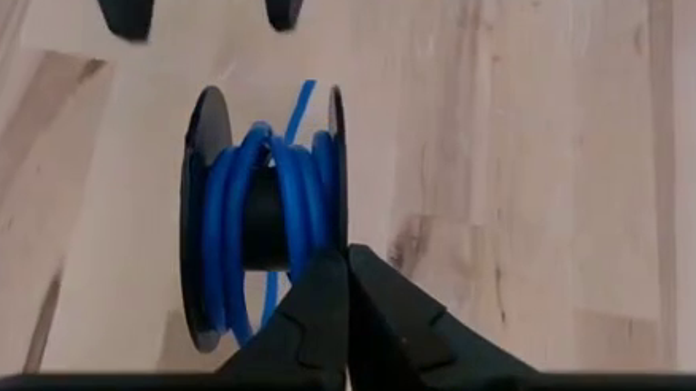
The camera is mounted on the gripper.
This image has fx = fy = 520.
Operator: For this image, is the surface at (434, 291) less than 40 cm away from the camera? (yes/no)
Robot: yes
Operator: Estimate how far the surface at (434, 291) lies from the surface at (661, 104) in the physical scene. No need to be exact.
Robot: Roughly 16 cm in a straight line.
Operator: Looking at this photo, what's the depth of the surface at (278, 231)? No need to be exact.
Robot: The surface at (278, 231) sits about 12 cm away.
